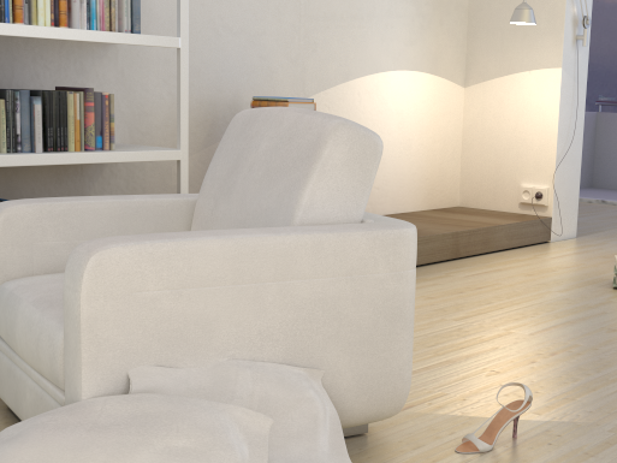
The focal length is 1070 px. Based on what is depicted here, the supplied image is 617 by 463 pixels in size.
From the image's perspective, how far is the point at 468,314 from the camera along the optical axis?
14.6ft

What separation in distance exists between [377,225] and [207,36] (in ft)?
9.22

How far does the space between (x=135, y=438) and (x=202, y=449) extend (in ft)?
0.45

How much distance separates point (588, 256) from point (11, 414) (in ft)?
13.0

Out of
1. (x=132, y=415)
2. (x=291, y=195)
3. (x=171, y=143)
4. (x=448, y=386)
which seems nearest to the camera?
(x=132, y=415)

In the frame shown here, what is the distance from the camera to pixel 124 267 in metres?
2.35

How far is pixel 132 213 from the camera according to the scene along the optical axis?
317 centimetres

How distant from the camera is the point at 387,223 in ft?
9.06

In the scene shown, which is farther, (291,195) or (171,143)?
(171,143)

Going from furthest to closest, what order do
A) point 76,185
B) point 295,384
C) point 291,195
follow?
point 76,185 > point 291,195 > point 295,384

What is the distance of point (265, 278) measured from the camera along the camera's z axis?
2.51 m

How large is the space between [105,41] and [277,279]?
207cm

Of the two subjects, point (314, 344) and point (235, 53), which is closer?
point (314, 344)

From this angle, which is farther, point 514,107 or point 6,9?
point 514,107

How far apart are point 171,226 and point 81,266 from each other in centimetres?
91

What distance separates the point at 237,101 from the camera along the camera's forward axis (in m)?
5.48

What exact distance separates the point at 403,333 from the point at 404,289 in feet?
0.39

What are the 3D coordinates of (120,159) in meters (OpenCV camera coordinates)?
(-0.74, -0.29, 4.39)

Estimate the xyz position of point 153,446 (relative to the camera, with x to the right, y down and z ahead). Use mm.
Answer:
(-315, 440, 2196)

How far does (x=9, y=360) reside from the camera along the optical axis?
290 cm

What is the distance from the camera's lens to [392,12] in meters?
6.34

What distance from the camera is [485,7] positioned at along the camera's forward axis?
684 centimetres

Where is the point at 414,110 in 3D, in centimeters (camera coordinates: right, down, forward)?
(66, -75, 661)
